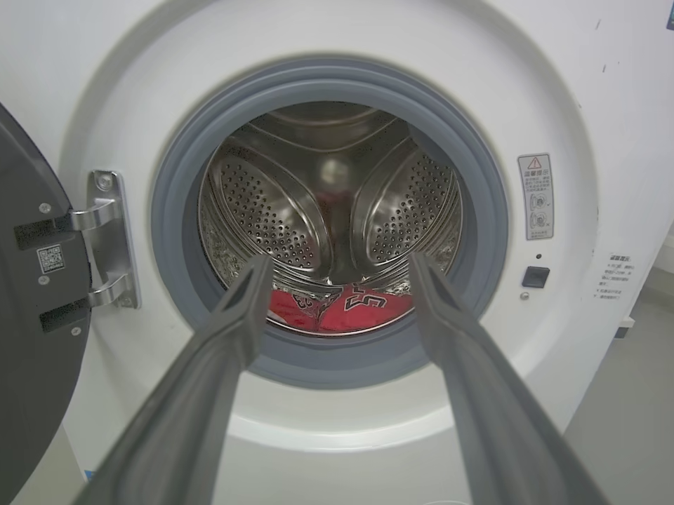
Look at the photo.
estimated depth of point x=127, y=55 (centimeters) ... 26
front-most of point x=335, y=360, point x=566, y=132 ... point x=566, y=132
distance from camera to point x=121, y=280 (centimeters) ... 34
distance between point x=602, y=290 and point x=121, y=280 (centimeters) ... 47
point x=602, y=290 depth (centimeters) ... 33
estimated depth of point x=69, y=331 (centimeters) ... 30
point x=107, y=161 depth (centimeters) ... 31
